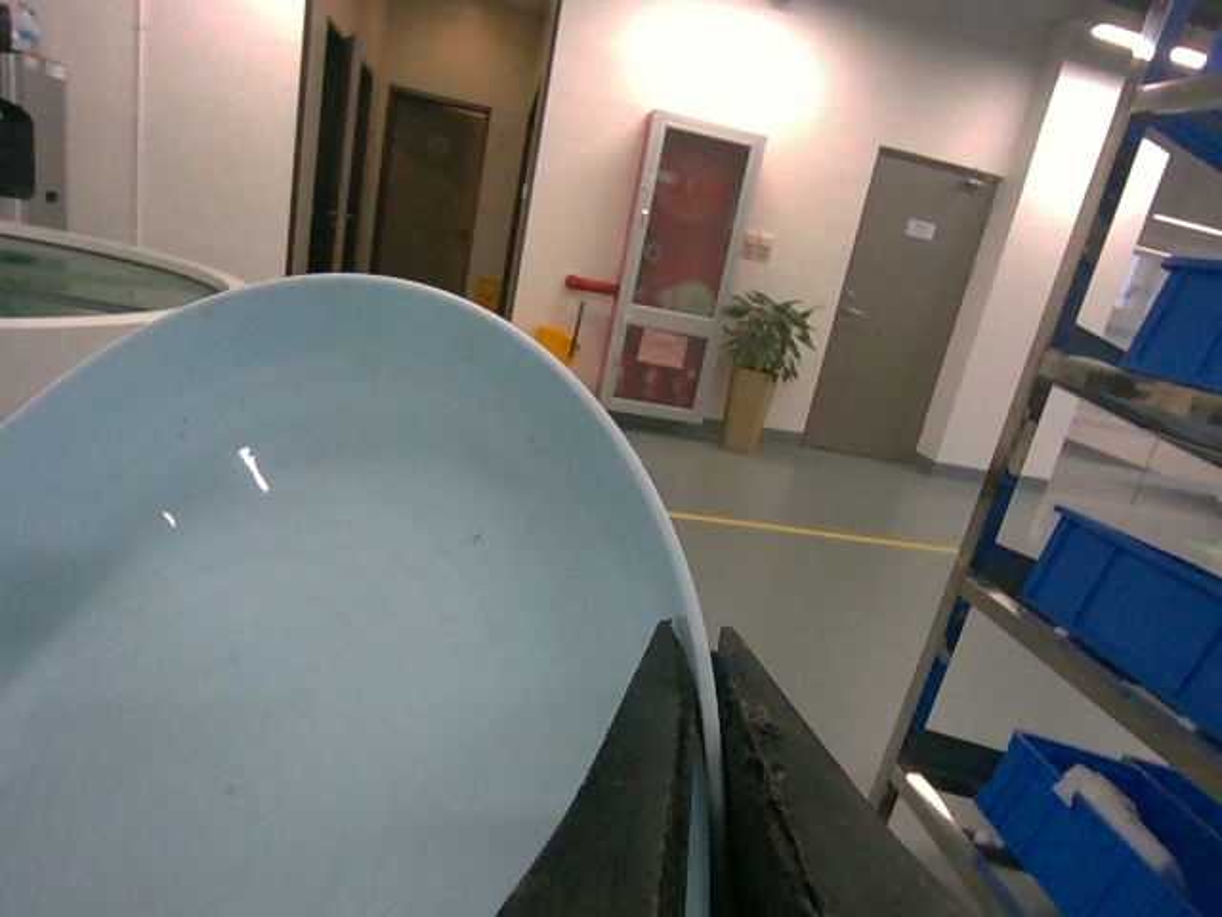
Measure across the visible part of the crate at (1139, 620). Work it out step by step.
Actual span ~ 18.2 cm
Endpoints: (1111, 661), (1183, 560)
Span in the image = sqrt((1183 - 1111)**2 + (661 - 560)**2) = 124 px
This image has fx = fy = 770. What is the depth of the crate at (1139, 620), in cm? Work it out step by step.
Distance = focal length * actual span / span in the image = 770 * 18.2 / 124 = 113.0 cm
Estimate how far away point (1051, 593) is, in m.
1.28
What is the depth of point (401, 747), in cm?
11.8
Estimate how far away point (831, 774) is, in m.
0.07
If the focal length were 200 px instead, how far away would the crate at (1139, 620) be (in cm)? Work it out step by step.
Distance = focal length * actual span / span in the image = 200 * 18.2 / 124 = 29.4 cm
